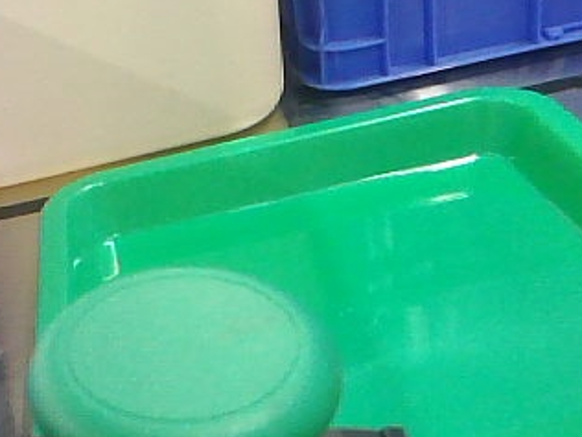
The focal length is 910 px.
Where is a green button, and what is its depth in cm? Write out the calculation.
Location: (183, 378)
Endpoints: (30, 378), (339, 378)
Span in the image = 339 - 30 = 309 px
Real span ≈ 3.5 cm
Depth = focal length · real span / span in the image = 910 · 3.5 / 309 = 10.3 cm
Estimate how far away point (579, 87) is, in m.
0.524
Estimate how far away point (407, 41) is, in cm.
55.2
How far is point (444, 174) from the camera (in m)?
0.465
